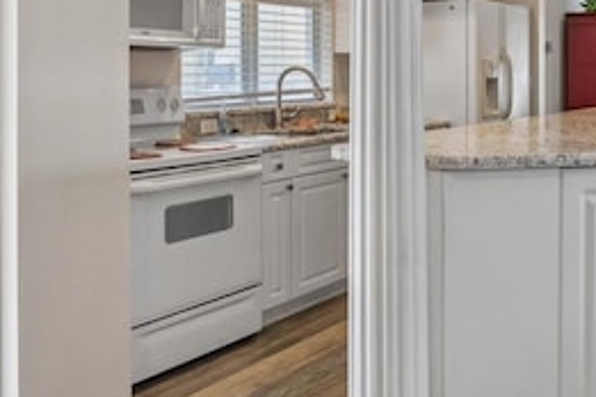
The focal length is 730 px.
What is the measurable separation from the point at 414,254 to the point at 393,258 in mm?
49

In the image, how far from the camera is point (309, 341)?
3.59 m

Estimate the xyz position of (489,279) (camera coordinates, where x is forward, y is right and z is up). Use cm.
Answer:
(181, 48, -20)

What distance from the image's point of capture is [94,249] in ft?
8.56

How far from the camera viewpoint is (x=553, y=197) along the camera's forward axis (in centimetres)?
178

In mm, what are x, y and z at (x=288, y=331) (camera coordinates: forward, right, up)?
(3726, -22, -634)

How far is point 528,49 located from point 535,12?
0.34 m

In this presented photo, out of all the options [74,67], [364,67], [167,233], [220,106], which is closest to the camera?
[364,67]

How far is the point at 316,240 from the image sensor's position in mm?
3994

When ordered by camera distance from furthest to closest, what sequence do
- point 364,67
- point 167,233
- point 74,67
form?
point 167,233 → point 74,67 → point 364,67

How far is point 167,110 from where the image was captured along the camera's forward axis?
147 inches

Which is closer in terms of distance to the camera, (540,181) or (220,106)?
(540,181)

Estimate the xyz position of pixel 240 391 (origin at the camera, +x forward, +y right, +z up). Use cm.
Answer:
(310, -20, -75)

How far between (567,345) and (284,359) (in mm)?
1742

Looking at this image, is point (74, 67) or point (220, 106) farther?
point (220, 106)

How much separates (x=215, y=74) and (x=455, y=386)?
2825 millimetres

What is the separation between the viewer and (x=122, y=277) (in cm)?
272

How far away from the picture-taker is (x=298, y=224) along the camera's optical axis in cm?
388

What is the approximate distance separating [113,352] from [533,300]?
1529mm

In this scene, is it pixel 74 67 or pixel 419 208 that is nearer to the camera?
pixel 419 208

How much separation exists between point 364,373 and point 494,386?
1.26ft

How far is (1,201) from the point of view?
240 centimetres

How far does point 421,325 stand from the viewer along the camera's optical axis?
5.48ft
